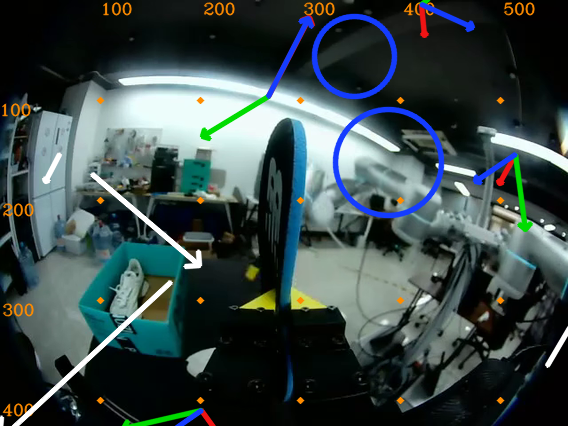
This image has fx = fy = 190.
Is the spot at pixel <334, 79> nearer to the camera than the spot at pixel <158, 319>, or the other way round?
spot at pixel <158, 319>
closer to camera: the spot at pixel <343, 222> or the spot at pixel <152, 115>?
spot at pixel <152, 115>
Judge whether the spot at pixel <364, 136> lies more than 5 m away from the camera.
No.
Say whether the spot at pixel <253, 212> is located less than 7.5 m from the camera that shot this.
Yes.
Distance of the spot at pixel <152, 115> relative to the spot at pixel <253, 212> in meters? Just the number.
2.49
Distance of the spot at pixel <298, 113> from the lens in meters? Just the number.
3.11
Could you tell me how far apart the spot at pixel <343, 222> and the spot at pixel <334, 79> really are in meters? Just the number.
3.07
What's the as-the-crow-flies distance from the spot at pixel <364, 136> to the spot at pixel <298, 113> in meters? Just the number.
1.72
